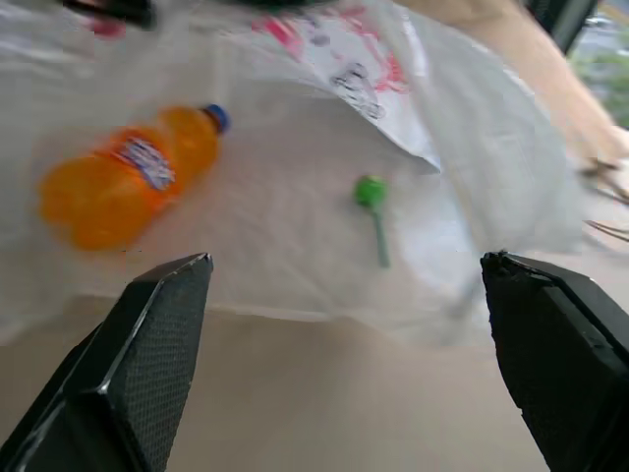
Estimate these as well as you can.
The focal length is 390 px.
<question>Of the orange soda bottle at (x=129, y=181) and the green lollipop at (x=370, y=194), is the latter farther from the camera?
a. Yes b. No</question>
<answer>a</answer>
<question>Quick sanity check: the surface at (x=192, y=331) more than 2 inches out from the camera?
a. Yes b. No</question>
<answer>a</answer>
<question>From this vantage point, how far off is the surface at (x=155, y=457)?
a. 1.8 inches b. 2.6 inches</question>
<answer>b</answer>
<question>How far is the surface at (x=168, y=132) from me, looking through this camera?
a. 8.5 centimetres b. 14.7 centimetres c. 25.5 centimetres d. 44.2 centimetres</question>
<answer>c</answer>
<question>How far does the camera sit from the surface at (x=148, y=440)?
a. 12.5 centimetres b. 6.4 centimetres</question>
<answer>b</answer>
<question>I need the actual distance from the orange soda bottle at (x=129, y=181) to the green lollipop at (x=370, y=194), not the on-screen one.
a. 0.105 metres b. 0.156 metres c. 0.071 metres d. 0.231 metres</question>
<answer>b</answer>
